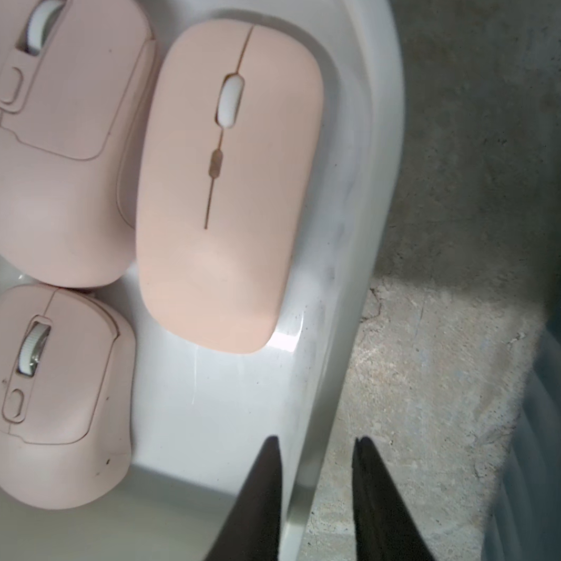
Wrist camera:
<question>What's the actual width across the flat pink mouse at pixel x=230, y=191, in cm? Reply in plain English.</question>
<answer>From the image, the width of the flat pink mouse at pixel x=230, y=191 is estimated at 5.4 centimetres.</answer>
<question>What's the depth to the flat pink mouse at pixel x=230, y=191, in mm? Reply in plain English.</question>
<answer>The distance between the lens and the flat pink mouse at pixel x=230, y=191 is 114 millimetres.</answer>
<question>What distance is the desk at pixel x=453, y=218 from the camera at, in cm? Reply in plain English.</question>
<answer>The distance between the lens and the desk at pixel x=453, y=218 is 13.3 centimetres.</answer>
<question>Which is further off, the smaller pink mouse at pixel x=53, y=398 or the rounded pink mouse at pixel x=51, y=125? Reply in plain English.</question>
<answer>From the camera's viewpoint, the farther of the smaller pink mouse at pixel x=53, y=398 and the rounded pink mouse at pixel x=51, y=125 is the smaller pink mouse.</answer>
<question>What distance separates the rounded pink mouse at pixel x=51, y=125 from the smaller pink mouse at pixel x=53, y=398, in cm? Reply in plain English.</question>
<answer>The actual distance between the rounded pink mouse at pixel x=51, y=125 and the smaller pink mouse at pixel x=53, y=398 is close to 9.9 centimetres.</answer>
